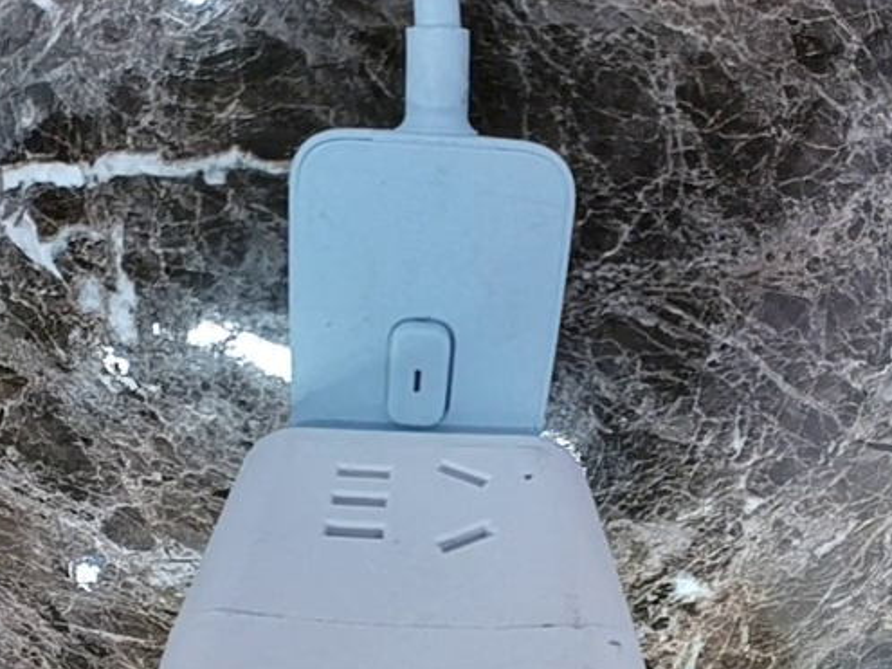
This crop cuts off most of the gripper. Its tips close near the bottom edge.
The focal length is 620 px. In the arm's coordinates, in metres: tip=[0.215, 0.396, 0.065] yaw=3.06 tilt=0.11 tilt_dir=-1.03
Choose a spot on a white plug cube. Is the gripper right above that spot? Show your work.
White plug cube: at (406, 604)
Spot straight below the gripper: (416, 488)
Offset right in the picture ≈ 0.001 m
Offset up in the picture ≈ 0.034 m (measured parallel to the ground, though from here the point appears below the landing spot)
Picture right, in the arm's axes = (cos(yaw), sin(yaw)) = (cos(3.06), sin(3.06)) = (-0.997, 0.082)
Picture up, in the arm's axes = (-sin(yaw), cos(yaw)) = (-0.082, -0.997)
Move = offset right · picture right + offset up · picture up = 0.001 · (-0.997, 0.082) + 0.034 · (-0.082, -0.997) = (-0.004, -0.034) m
New position = tip + move = (0.215, 0.396) + (-0.004, -0.034) = (0.211, 0.362) m
Distance to move = √((-0.004)² + (-0.034)²) = 0.034 m
Lined up (within 0.02 m)? 0.034 ≥ 0.02, so no
